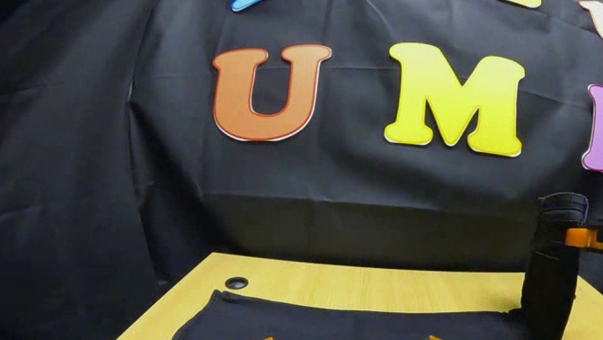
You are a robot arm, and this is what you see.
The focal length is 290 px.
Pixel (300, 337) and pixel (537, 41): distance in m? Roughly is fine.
around 0.95 metres

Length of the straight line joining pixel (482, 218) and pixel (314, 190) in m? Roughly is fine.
around 0.42 metres

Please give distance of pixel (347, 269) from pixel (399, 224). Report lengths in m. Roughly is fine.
around 0.18 metres

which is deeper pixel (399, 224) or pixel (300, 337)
pixel (399, 224)

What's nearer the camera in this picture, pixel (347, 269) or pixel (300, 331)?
pixel (300, 331)

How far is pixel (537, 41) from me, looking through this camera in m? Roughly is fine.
around 0.50 metres

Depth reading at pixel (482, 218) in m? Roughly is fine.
around 0.58 metres

